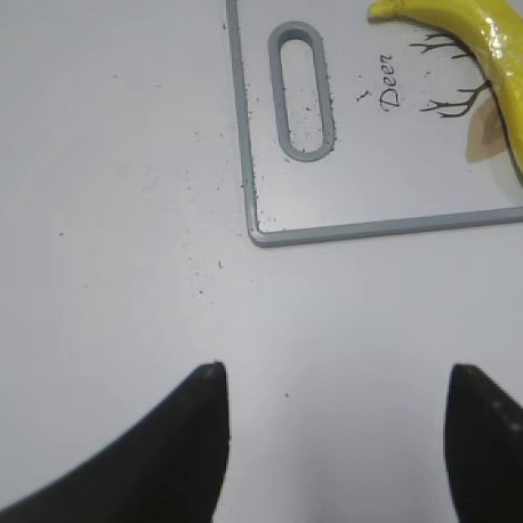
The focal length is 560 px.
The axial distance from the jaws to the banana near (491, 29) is 31.3 centimetres.
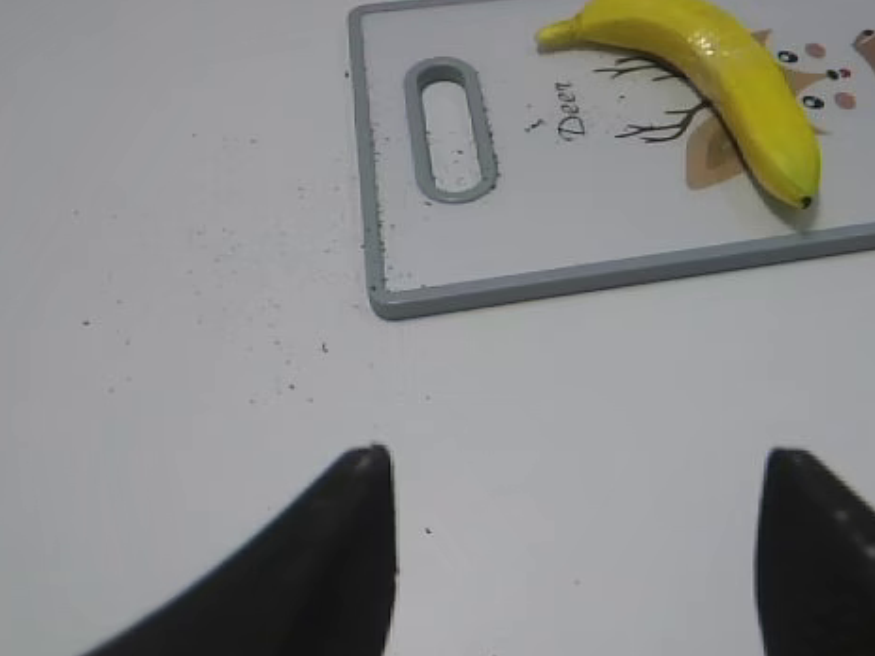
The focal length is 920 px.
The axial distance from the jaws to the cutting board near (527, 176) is 34.6 centimetres.
